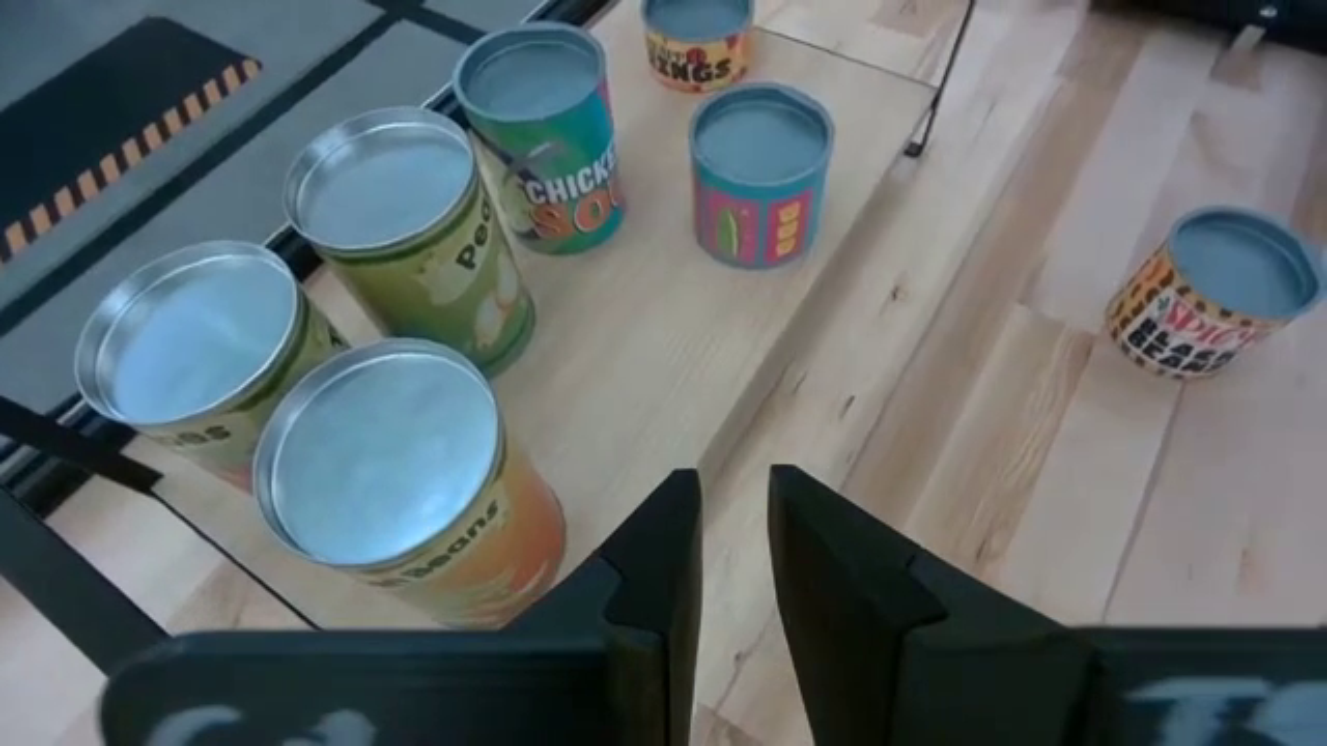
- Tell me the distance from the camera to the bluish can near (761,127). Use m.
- About 0.304m
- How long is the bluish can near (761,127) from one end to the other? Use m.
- About 0.084m
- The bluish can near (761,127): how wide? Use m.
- About 0.056m
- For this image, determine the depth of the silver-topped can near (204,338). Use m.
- About 0.212m
